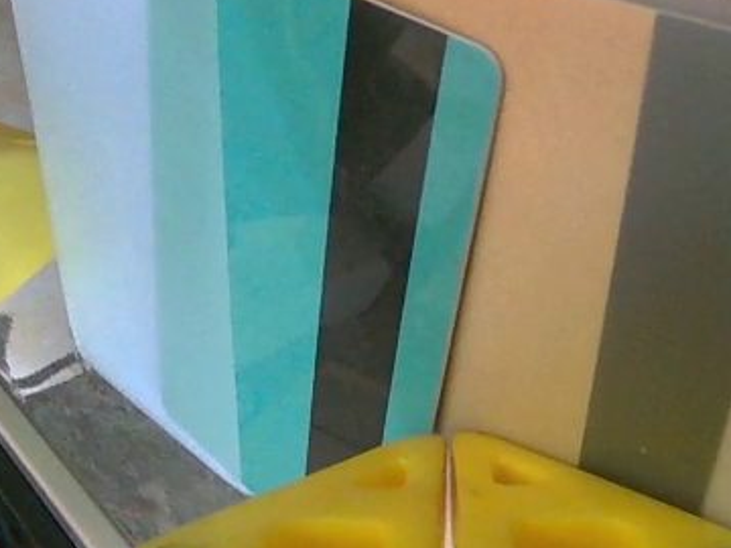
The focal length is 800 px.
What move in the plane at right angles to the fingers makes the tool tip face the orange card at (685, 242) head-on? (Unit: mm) right by 19 mm, up by 39 mm
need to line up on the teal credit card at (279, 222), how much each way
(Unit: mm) left by 21 mm, up by 24 mm
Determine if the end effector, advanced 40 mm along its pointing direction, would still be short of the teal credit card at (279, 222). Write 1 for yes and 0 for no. 0
